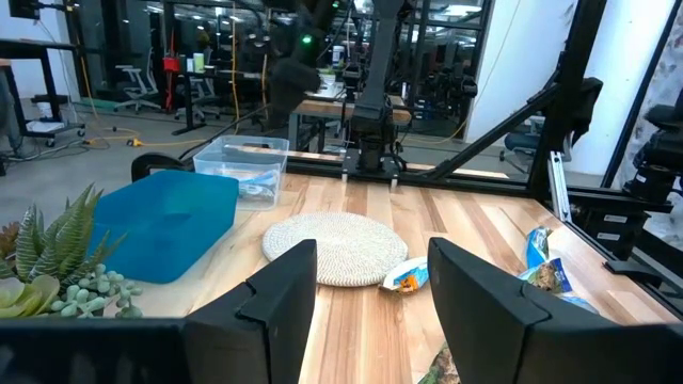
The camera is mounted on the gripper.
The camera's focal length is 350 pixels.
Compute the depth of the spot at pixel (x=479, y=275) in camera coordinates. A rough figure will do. about 8 centimeters
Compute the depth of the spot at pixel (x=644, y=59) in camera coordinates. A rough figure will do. about 269 centimeters
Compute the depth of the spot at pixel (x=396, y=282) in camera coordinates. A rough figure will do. about 39 centimeters
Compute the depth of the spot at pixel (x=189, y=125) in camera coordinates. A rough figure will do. about 395 centimeters
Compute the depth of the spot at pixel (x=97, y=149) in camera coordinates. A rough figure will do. about 320 centimeters
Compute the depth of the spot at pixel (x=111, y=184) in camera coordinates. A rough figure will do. about 250 centimeters
